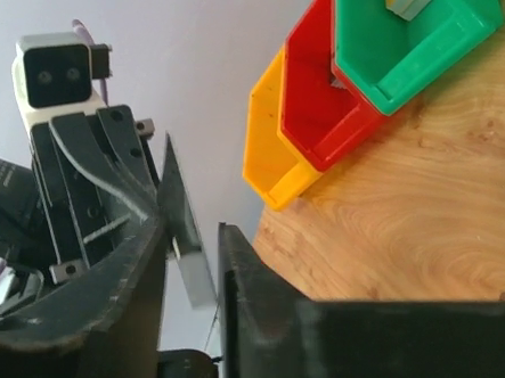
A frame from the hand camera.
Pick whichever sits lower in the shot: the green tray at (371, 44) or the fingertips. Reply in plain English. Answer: In the shot, the fingertips appear lower than the green tray at (371, 44).
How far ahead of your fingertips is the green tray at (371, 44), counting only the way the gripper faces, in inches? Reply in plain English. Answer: It's 12.0 inches.
